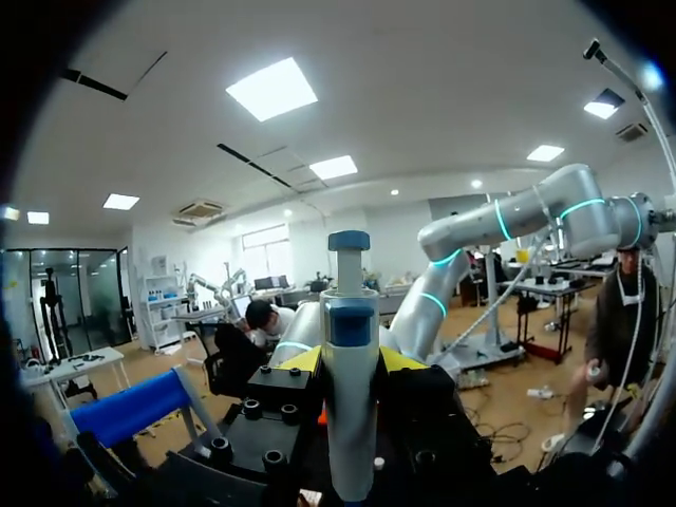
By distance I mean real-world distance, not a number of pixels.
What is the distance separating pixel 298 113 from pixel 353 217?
3.757 m

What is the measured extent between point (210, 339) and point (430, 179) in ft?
13.222

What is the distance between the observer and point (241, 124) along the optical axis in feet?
5.393

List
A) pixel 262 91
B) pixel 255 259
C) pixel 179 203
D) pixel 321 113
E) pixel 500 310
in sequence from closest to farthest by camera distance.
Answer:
pixel 262 91
pixel 321 113
pixel 179 203
pixel 500 310
pixel 255 259

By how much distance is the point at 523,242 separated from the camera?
180.52 inches

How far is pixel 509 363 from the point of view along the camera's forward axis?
1.645 metres

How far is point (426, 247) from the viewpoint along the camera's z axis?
1.849 ft

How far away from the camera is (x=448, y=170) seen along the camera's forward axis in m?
3.497

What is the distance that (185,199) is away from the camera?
2818 millimetres

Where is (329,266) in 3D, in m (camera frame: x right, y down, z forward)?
(-0.487, 0.053, 5.499)

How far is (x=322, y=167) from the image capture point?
298.2cm

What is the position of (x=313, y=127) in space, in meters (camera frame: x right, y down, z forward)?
(-0.374, -1.437, 2.012)

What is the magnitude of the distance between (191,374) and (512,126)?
5.293m

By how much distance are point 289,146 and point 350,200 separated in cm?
240.9

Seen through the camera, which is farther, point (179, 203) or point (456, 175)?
point (456, 175)

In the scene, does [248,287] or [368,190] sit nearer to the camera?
[248,287]

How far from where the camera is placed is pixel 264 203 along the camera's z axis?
405.4cm

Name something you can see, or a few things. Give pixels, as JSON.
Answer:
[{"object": "pipette", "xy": [349, 424]}]
